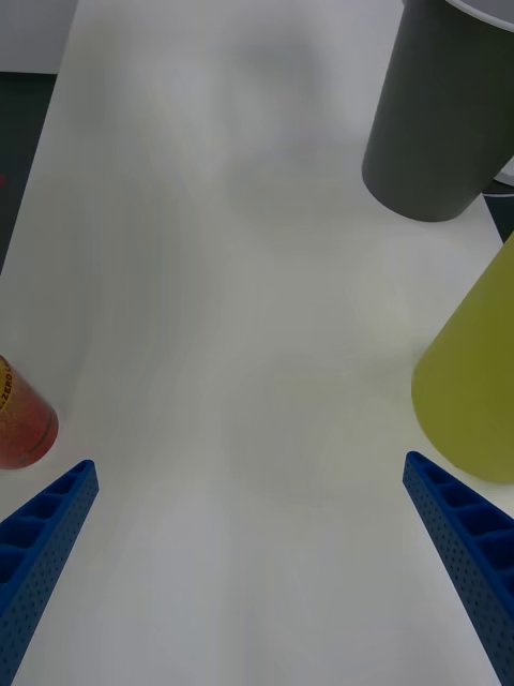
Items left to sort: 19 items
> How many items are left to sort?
There are 19 items left to sort.
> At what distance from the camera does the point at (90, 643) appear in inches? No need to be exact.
12
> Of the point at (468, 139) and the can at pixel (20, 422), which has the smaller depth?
can at pixel (20, 422)
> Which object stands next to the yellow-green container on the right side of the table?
A dark gray, round container stands next to it.
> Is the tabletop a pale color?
Yes, it is.
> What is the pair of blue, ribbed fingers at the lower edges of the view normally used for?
Gripping and holding objects
